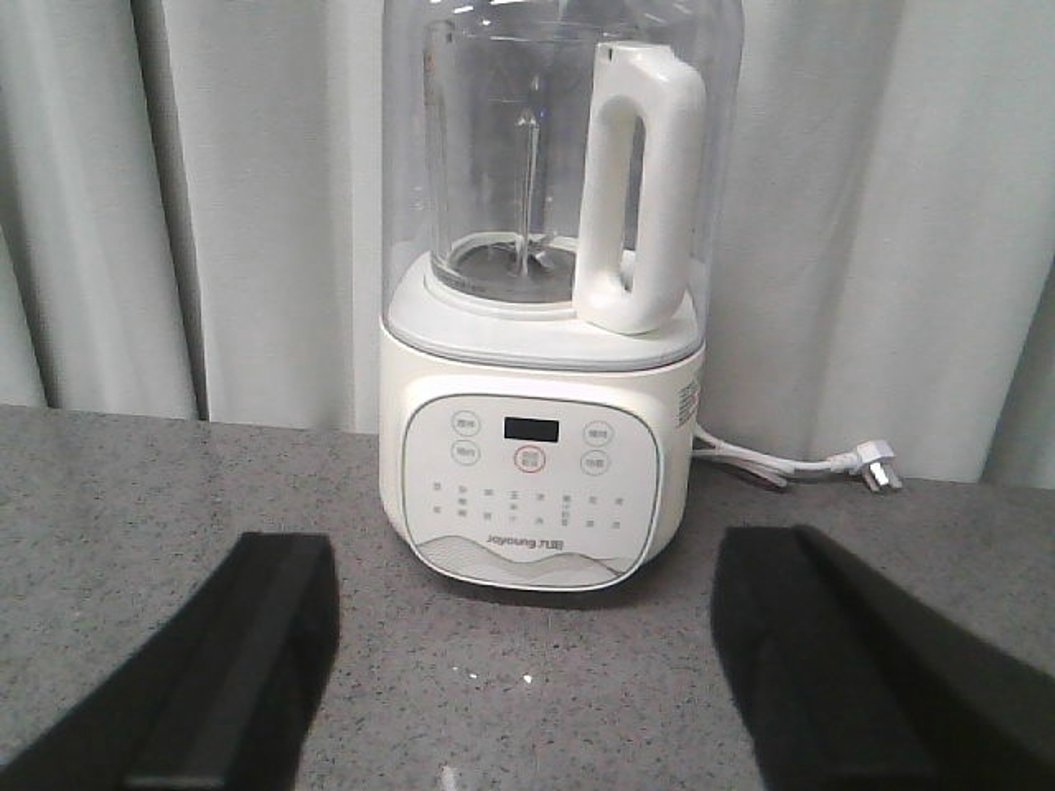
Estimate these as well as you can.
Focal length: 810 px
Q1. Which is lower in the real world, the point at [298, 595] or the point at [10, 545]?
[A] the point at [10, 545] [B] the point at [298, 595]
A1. [A]

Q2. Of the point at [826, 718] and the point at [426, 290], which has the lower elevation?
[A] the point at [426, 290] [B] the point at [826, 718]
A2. [A]

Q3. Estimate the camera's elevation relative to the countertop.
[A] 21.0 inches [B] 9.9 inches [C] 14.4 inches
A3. [C]

